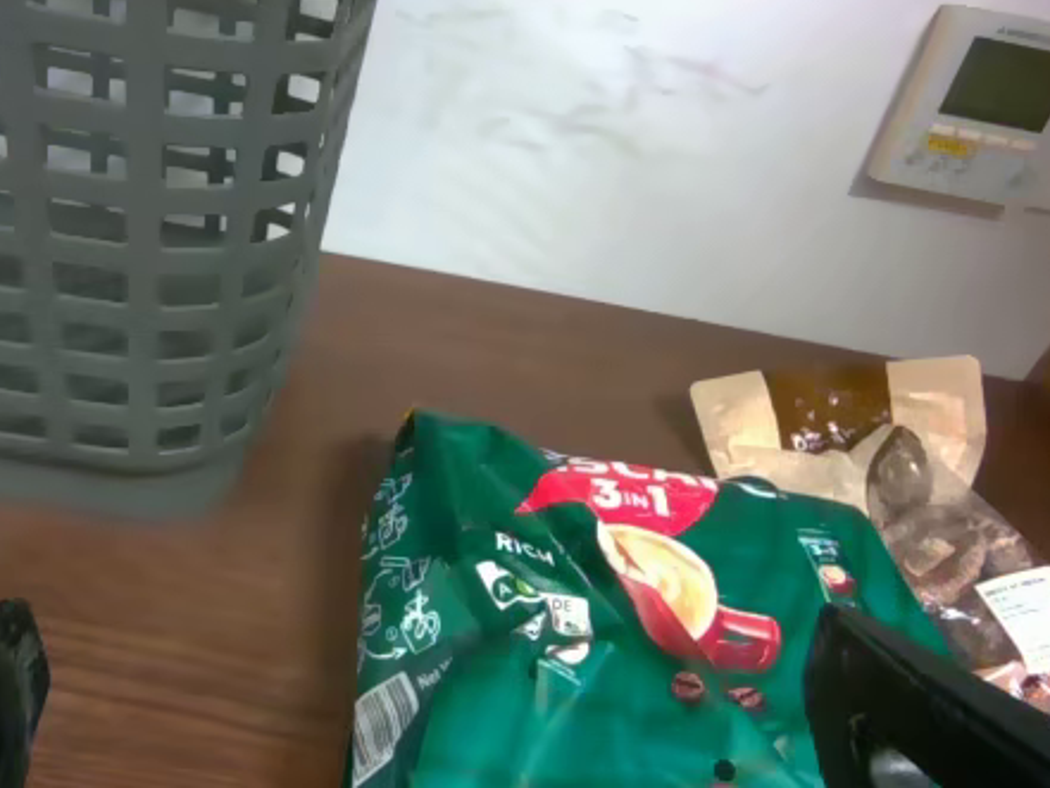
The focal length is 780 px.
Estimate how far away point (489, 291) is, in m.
0.610
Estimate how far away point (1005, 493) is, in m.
0.488
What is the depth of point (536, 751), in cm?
21.0
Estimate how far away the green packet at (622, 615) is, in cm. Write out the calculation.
Actual size ≈ 19.7 cm
Opposite edges: (363, 597), (940, 639)
Size in pixels = √((940 - 363)² + (639 - 597)²) = 579 px
Distance = focal length × actual size / size in pixels = 780 × 19.7 / 579 = 26.5 cm
